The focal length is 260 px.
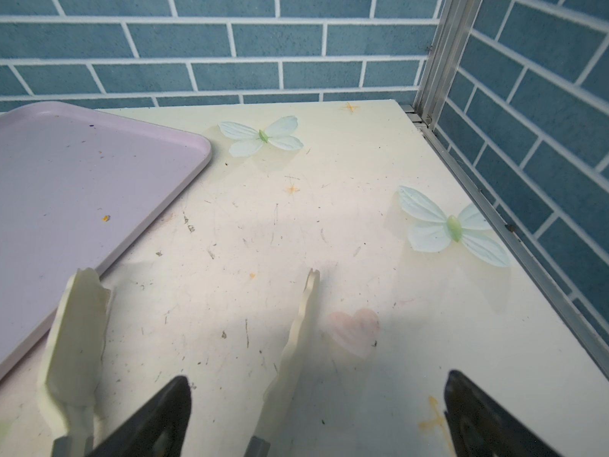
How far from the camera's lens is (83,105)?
1.254 ft

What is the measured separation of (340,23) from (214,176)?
263 mm

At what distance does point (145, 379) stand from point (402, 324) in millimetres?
169

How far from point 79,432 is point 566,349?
29.6 centimetres

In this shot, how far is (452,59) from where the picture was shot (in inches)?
14.96

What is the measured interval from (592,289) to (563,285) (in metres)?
0.025

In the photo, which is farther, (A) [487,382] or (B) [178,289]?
(B) [178,289]

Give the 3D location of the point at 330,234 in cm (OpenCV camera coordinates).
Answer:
(2.4, 0.6, 23.0)

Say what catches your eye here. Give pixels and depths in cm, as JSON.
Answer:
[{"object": "lavender tray", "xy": [40, 189], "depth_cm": 25.4}]

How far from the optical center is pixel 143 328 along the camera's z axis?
0.572 feet

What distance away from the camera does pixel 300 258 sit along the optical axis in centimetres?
21.3

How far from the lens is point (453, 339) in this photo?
17.2 cm

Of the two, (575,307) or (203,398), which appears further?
(575,307)

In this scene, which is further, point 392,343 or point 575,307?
point 575,307

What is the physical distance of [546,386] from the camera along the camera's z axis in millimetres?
154

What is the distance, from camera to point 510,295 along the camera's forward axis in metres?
0.195

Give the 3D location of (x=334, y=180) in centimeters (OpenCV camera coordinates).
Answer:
(3.3, -4.7, 28.0)

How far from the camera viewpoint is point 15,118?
32.9 centimetres
